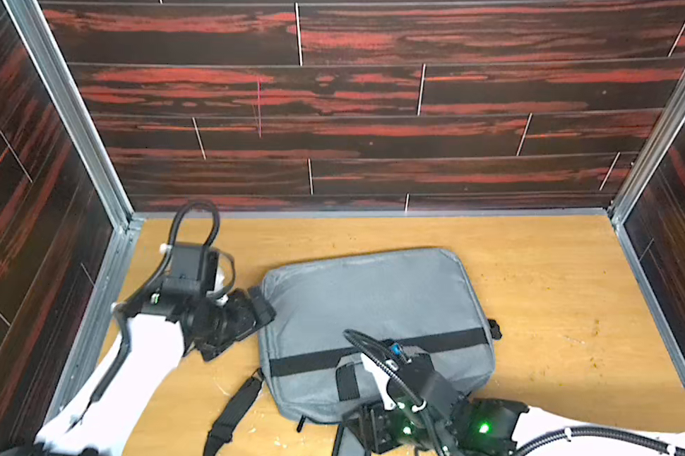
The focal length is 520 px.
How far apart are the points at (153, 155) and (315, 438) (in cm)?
69.5
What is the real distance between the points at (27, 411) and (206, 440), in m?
0.319
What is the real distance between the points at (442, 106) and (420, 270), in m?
0.326
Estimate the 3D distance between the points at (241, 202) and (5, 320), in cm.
54.5
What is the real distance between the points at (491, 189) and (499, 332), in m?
0.373
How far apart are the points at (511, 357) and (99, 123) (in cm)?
94.2
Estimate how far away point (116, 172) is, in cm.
116.7
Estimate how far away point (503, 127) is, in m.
1.059
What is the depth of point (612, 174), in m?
1.175
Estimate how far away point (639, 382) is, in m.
0.963
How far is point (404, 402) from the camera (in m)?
0.595
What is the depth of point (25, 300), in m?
0.895
